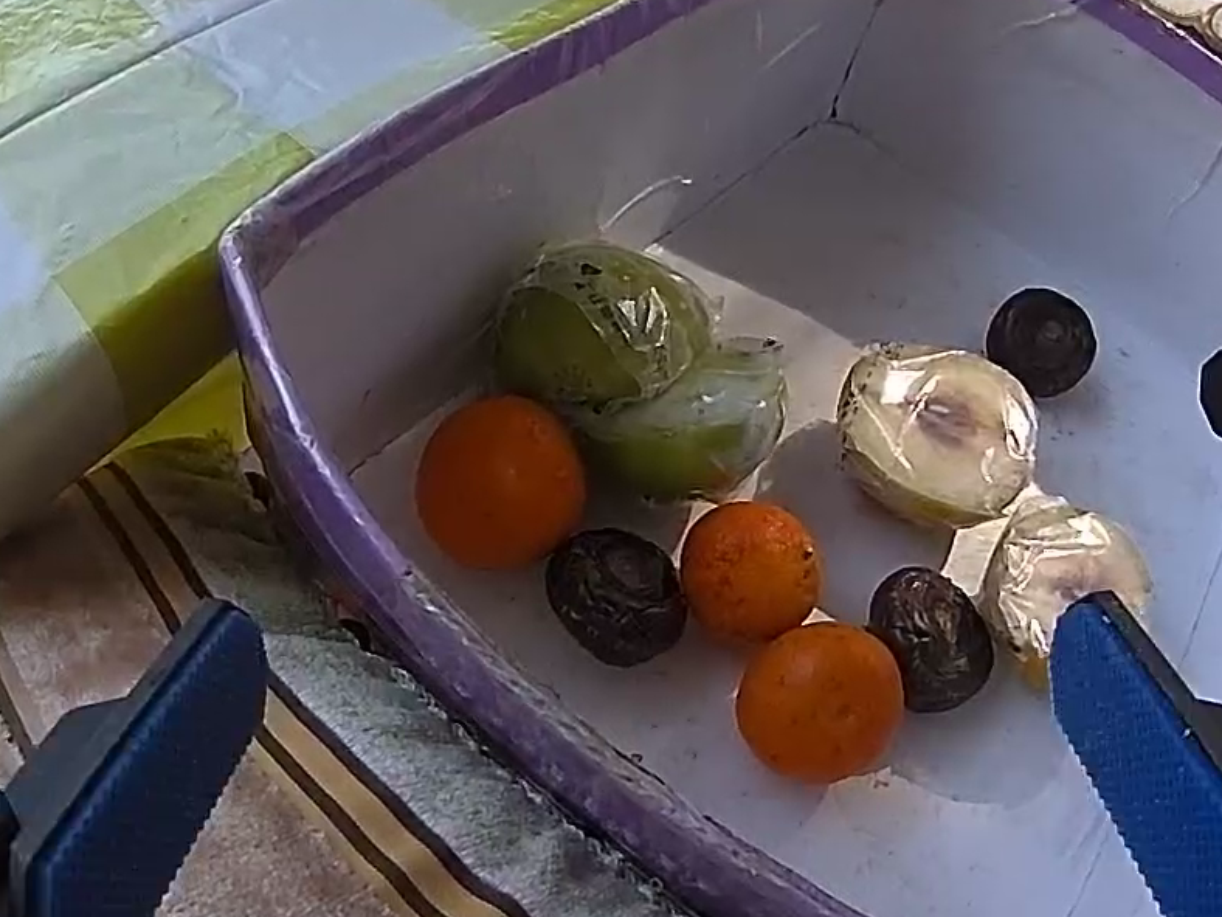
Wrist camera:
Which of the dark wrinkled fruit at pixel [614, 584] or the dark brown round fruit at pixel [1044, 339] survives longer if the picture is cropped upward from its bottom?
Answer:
the dark brown round fruit
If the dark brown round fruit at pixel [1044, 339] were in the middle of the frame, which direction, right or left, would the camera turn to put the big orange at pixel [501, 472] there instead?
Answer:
left
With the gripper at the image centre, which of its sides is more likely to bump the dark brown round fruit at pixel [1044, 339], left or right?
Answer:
right
